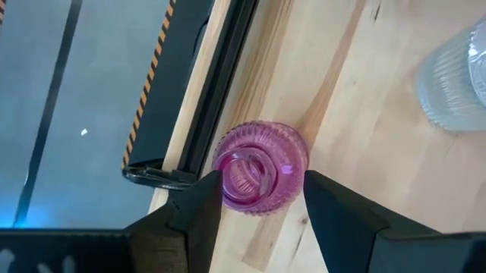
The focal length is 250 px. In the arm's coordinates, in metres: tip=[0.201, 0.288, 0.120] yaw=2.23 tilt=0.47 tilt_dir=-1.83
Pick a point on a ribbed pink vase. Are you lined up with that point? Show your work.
Ribbed pink vase: pixel (260, 158)
Going straight down, the gripper lands at: (277, 174)
Gap right in the picture ~ -0.009 m
Gap up in the picture ~ 0.008 m
Picture right, in the arm's axes = (cos(yaw), sin(yaw)) = (cos(2.23), sin(2.23)) = (-0.612, 0.790)
Picture up, in the arm's axes = (-sin(yaw), cos(yaw)) = (-0.790, -0.612)
Move = gap right * picture right + gap up * picture up = -0.009 * (-0.612, 0.790) + 0.008 * (-0.790, -0.612) = (-0.001, -0.012) m
Target = tip + move = (0.201, 0.288) + (-0.001, -0.012) = (0.200, 0.276) m
Distance to move = sqrt((-0.001)**2 + (-0.012)**2) = 0.012 m
Lined up (within 0.02 m)? 0.012 < 0.02, so yes
